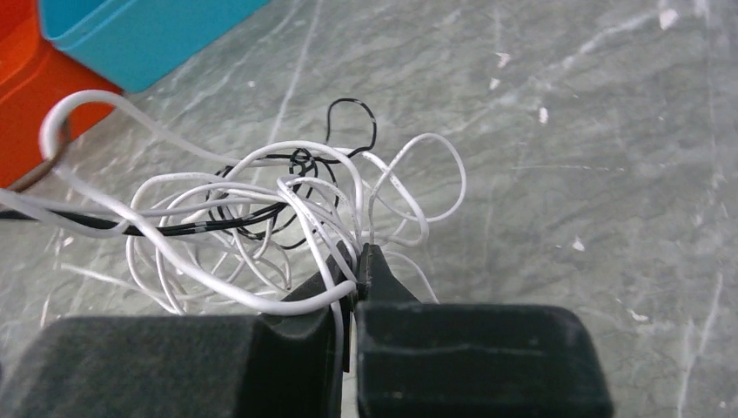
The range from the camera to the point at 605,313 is 0.158 m.
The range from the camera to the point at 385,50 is 0.232 m.
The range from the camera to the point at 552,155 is 0.183 m.
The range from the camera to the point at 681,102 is 0.171 m.
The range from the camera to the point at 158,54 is 0.276 m.
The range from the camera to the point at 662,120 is 0.172 m.
